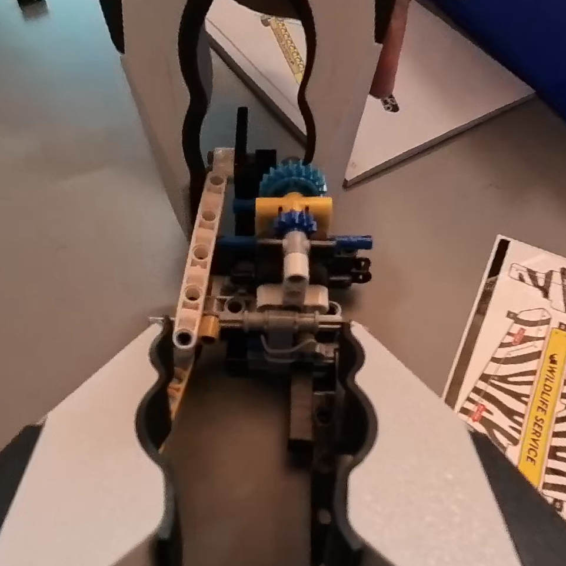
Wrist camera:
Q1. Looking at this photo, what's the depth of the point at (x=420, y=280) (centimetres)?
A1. Maybe 21.1 centimetres.

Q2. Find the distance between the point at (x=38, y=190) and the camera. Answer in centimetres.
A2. Maybe 22.7 centimetres.

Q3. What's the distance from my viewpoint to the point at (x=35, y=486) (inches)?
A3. Close to 2.8 inches.

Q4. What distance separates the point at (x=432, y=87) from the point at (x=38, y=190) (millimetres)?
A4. Somewhere around 210 millimetres.

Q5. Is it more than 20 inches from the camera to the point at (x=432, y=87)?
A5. No.

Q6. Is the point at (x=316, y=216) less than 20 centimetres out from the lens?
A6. Yes.

